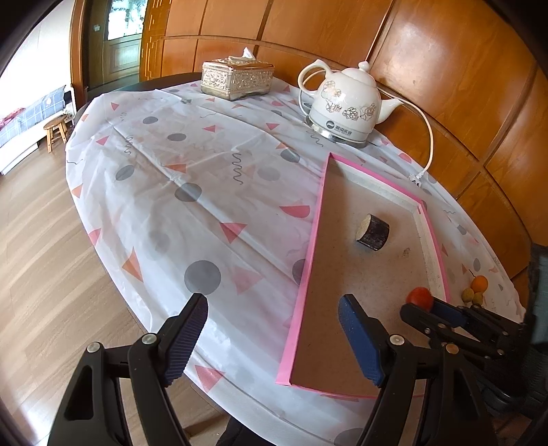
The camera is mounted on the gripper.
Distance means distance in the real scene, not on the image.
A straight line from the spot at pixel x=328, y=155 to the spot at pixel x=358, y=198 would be 2.9 inches long.
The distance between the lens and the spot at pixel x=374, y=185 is 11.6 inches.
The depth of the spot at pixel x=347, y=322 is 3.9 inches.
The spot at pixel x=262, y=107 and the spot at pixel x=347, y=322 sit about 18.4 inches from each other.
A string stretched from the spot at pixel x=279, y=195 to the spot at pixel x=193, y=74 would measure 26.3 inches.
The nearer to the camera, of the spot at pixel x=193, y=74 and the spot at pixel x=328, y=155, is the spot at pixel x=328, y=155.
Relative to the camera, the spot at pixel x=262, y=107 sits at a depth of 16.2 inches.
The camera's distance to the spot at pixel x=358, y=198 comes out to 10.9 inches.
